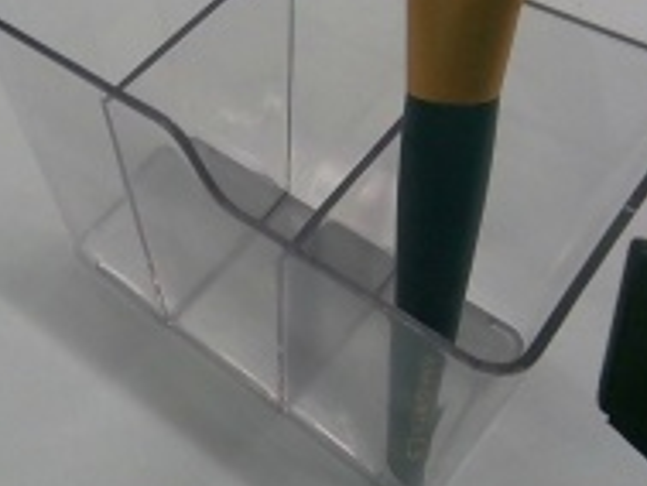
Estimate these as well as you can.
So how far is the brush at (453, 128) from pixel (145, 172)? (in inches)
approximately 2.3 in
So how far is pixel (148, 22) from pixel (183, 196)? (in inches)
approximately 3.0 in
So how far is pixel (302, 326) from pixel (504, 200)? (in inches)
approximately 2.6 in
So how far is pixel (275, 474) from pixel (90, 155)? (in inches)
approximately 3.8 in
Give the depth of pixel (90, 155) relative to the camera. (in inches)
approximately 6.2 in
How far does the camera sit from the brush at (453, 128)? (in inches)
approximately 5.6 in
